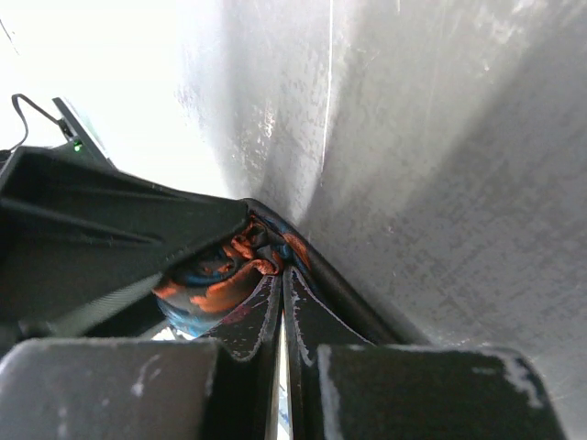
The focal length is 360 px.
**the spot at pixel [391, 182] further than 10 centimetres from cam
(yes/no)**
no

**Judging by depth only, is the spot at pixel [460, 324] nearer to the viewer than the spot at pixel [348, 15]? (yes/no)**
no

**Which has more distance from the camera: the spot at pixel [36, 39] or the spot at pixel [276, 90]?**
spot at pixel [36, 39]

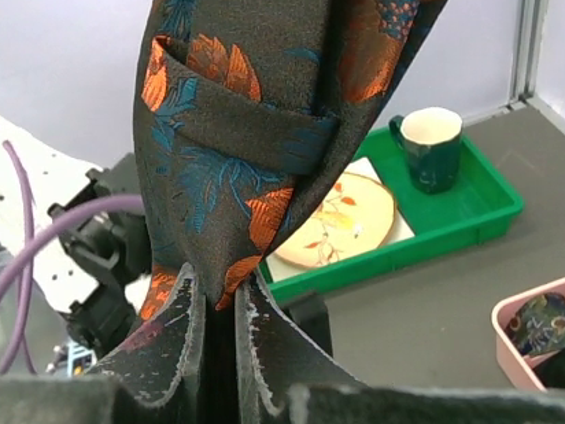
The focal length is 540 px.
**the spot at pixel [320, 305] further than 60 centimetres from cam
(yes/no)**
no

**Judging by depth only, is the spot at pixel [376, 161] nearer to the viewer than the spot at pixel [303, 284]? (yes/no)**
no

**Which has more distance from the camera: the spot at pixel [357, 231] or the spot at pixel [527, 313]?**
spot at pixel [357, 231]

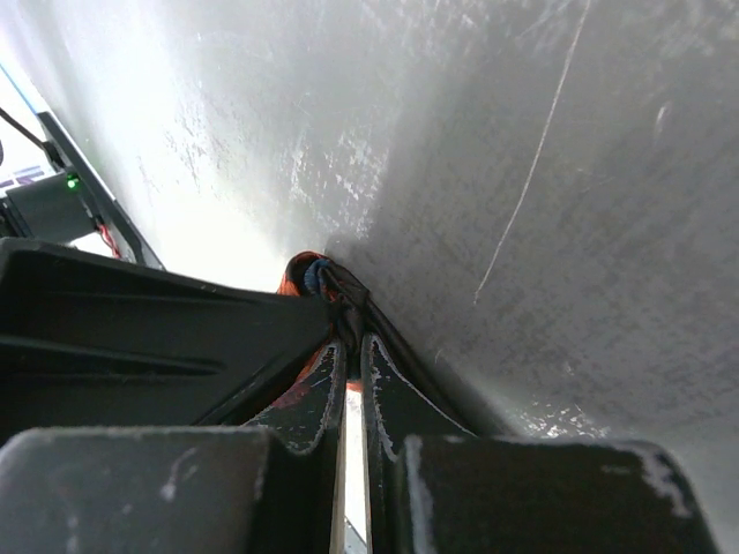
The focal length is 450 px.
**the spot at pixel [44, 67] further than 20 centimetres from cam
(yes/no)**
yes

**Judging by depth only, is the spot at pixel [492, 248] nearer to the viewer than the spot at pixel [49, 52]? (yes/no)**
yes

**Which has more distance from the camera: the spot at pixel [538, 22] or the spot at pixel [155, 55]?**
spot at pixel [155, 55]

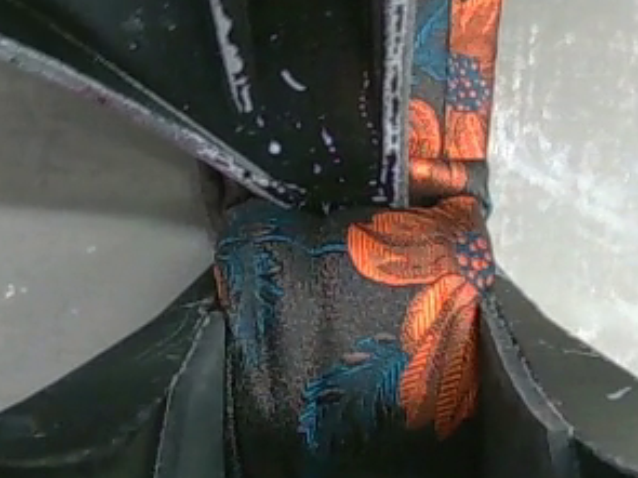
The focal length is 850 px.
**the spot at pixel [264, 442] further than 28 centimetres from cam
(yes/no)**
no

